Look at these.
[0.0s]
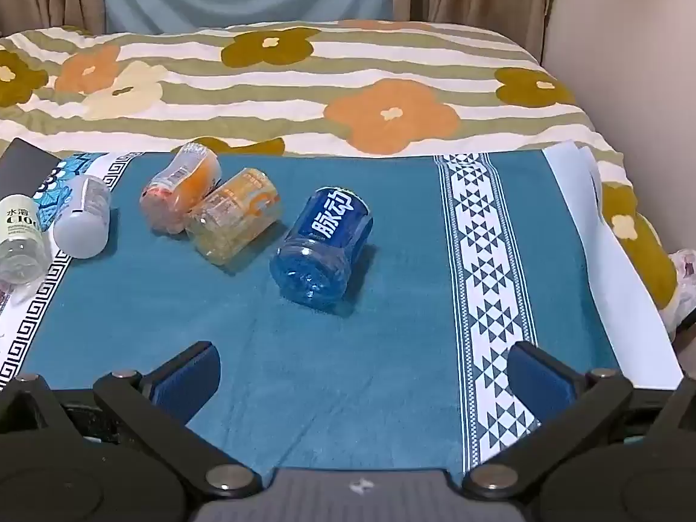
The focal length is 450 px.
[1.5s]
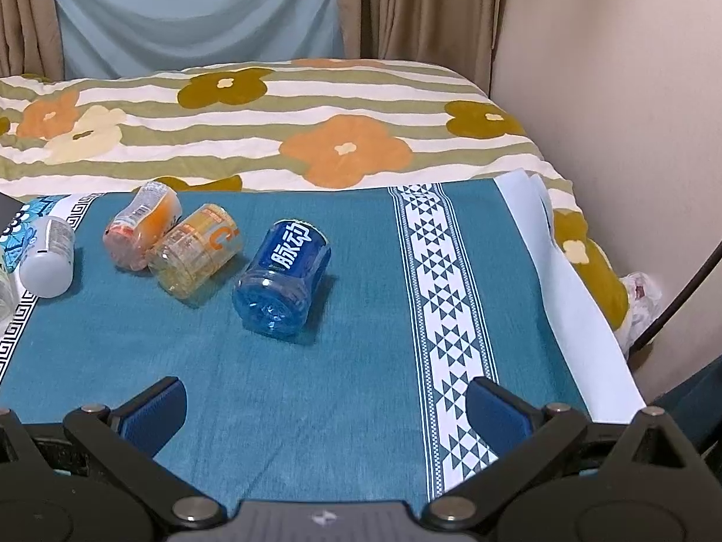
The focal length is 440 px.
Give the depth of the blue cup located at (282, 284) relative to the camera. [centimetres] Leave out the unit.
33.3
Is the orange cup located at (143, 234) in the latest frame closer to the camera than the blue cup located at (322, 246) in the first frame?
no
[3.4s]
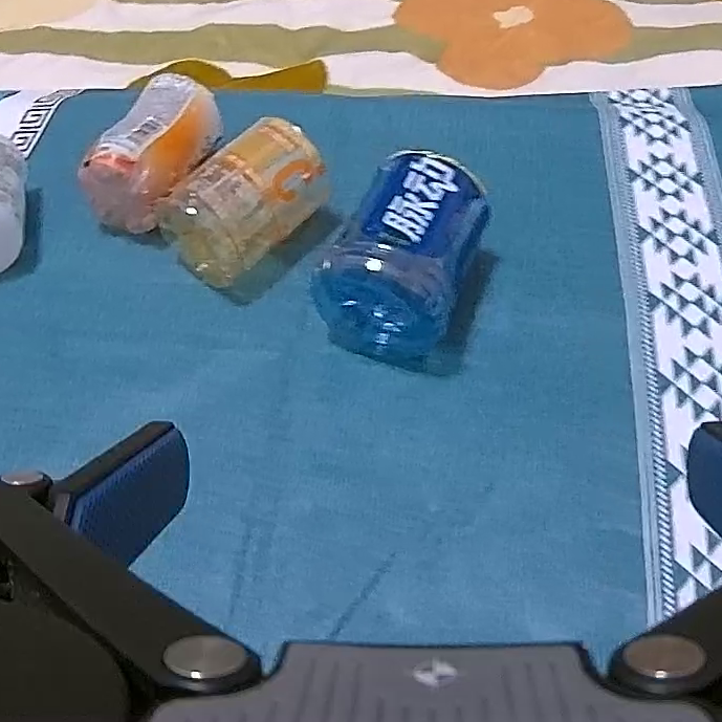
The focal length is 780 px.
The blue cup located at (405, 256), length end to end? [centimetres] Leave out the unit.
10.3
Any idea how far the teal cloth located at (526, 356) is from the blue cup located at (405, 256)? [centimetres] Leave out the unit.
8.1
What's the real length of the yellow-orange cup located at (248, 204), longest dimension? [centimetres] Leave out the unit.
9.3
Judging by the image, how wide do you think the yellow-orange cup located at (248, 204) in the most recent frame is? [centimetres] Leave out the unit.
5.8
